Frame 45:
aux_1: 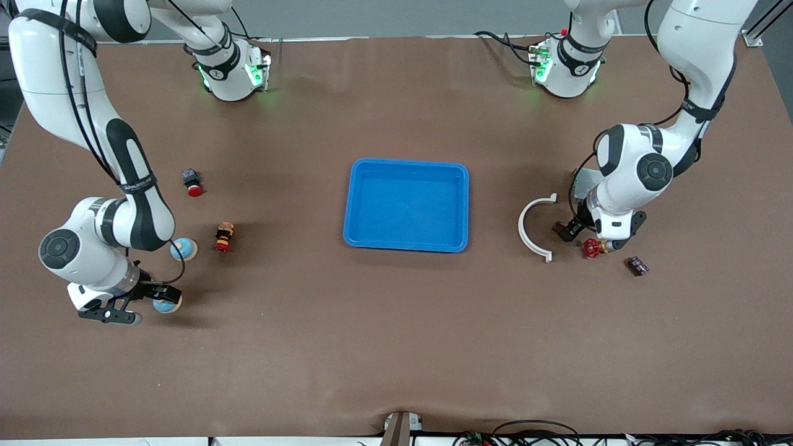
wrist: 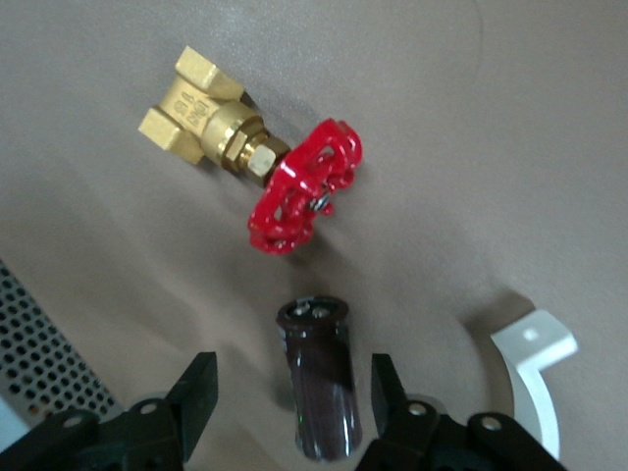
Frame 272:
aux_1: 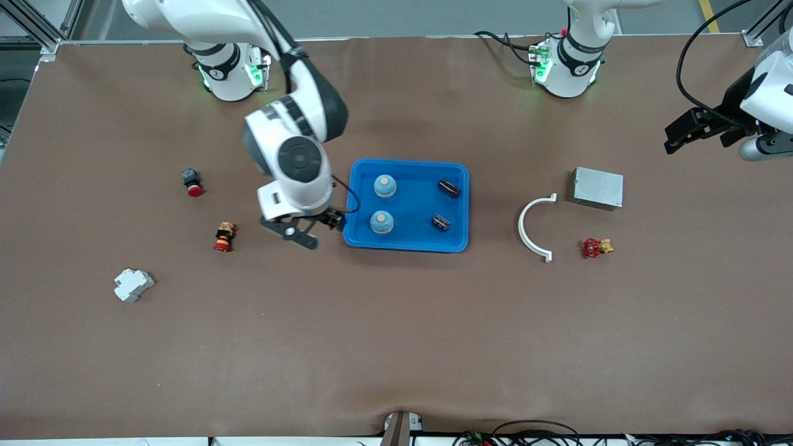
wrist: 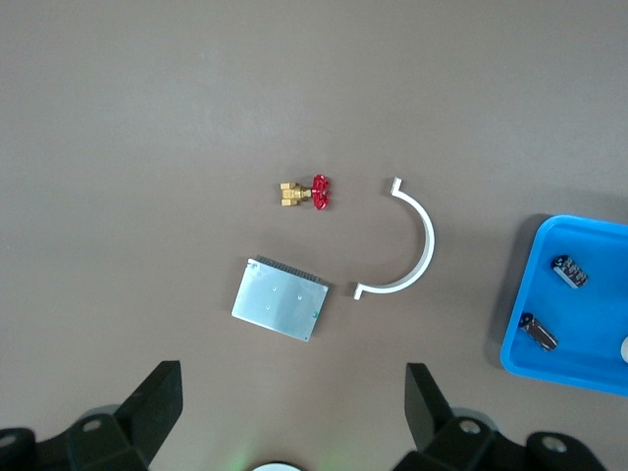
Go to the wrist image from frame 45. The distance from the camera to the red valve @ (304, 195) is four inches.
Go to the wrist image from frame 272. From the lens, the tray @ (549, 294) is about twenty-four inches away.
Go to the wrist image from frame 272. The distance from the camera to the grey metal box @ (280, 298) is twenty-three inches.
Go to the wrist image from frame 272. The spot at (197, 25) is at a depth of twenty-two inches.
